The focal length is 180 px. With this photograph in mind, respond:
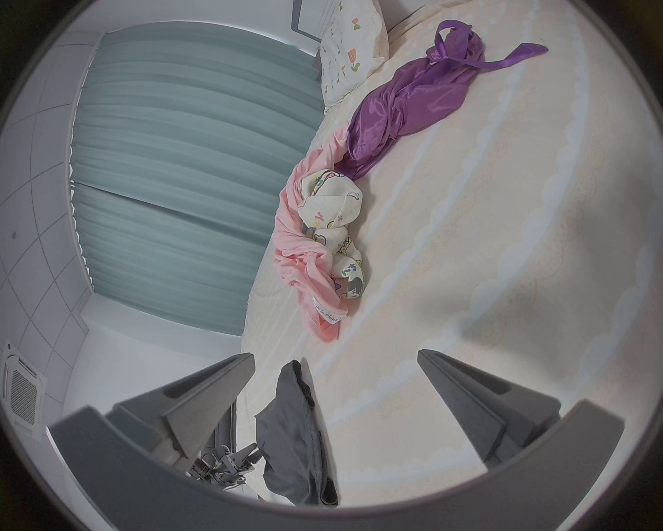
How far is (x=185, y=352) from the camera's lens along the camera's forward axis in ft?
6.04

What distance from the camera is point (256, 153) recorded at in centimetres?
119.2

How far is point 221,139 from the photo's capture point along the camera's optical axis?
1.05m

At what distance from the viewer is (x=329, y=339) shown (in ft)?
0.73

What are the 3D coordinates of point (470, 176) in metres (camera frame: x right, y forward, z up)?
(0.118, 0.117, 0.075)

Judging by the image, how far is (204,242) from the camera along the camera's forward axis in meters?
1.52

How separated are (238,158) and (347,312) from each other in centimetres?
150.9

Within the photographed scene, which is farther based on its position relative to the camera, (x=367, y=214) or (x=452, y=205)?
(x=367, y=214)

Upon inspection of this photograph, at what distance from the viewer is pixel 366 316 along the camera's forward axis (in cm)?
19.2

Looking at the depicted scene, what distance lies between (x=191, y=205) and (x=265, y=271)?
41.01 inches

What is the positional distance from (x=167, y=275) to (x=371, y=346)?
2388 millimetres

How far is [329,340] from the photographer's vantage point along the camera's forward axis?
223mm

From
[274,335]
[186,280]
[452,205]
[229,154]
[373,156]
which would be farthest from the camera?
[186,280]

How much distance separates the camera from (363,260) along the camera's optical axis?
0.23 metres

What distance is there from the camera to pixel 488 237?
0.10m

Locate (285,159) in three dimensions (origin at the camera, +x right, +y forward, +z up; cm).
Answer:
(-36.7, 127.3, 84.9)

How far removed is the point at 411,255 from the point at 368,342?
98 millimetres

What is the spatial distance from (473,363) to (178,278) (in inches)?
95.60

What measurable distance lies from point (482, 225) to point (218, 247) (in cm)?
192.6

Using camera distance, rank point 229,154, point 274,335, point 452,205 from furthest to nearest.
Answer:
1. point 229,154
2. point 274,335
3. point 452,205

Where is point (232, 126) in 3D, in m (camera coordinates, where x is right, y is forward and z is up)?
(-0.732, 1.016, 1.038)

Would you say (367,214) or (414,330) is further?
(367,214)

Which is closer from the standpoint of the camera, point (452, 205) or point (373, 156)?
point (452, 205)
